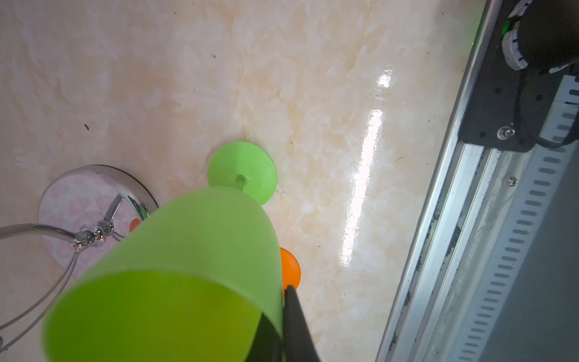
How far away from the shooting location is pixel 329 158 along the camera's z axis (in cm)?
23.4

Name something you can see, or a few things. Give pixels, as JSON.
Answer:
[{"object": "green wine glass", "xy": [186, 266]}]

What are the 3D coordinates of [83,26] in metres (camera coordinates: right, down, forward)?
(-0.218, -0.153, 0.206)

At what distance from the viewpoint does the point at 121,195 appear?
22.6cm

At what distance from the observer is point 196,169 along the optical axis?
9.35 inches

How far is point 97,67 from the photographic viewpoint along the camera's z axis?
214 mm

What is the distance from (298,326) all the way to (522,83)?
0.294 meters

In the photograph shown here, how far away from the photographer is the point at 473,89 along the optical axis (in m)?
0.219

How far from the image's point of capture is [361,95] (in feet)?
0.724

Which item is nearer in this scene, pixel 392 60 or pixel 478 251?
pixel 392 60

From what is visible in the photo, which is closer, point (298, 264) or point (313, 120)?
point (313, 120)

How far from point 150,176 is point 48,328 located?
0.681 ft

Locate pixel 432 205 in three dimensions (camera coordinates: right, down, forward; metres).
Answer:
(0.166, 0.026, 0.246)

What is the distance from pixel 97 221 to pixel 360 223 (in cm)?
31.3

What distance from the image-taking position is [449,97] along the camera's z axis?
0.222 metres

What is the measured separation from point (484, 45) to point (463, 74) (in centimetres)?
2.6

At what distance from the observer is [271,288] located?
2.85 inches

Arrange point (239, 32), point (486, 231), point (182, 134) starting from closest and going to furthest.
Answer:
point (239, 32) → point (182, 134) → point (486, 231)
